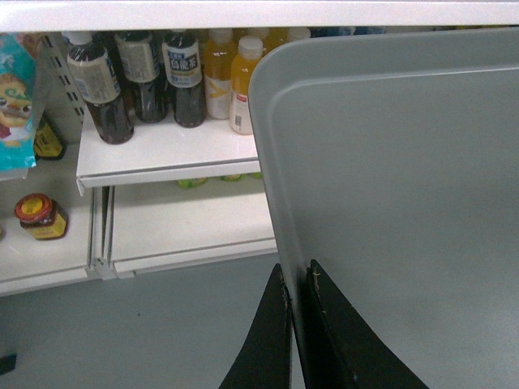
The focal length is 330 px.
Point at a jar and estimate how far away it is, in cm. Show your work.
Location: (44, 219)
Edge pixels: (23, 198), (61, 236)
Size in the image = √((61 − 23)² + (236 − 198)²) = 54 px
Physical size ≈ 11.6 cm
Distance = focal length × physical size ÷ size in the image = 330 × 11.6 ÷ 54 = 70.9 cm
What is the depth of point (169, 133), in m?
0.656
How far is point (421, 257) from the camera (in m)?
0.107
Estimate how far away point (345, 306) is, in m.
0.076
